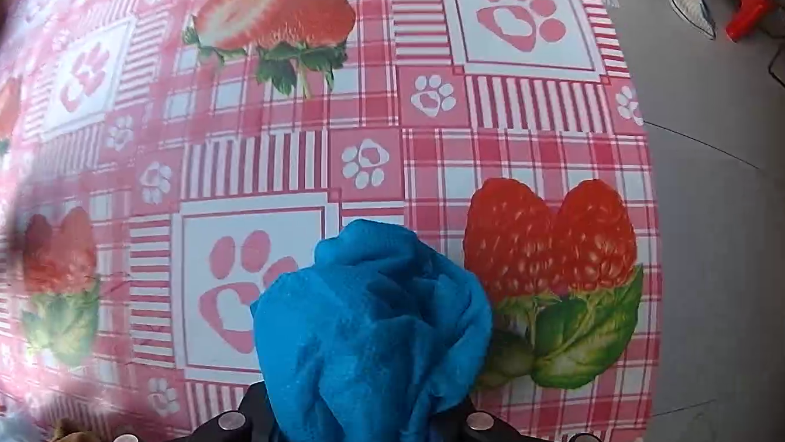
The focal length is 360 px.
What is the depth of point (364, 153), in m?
0.133
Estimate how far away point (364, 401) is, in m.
0.071
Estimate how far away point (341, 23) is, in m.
0.135
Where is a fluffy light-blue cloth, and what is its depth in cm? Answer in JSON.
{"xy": [374, 339], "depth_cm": 7.2}
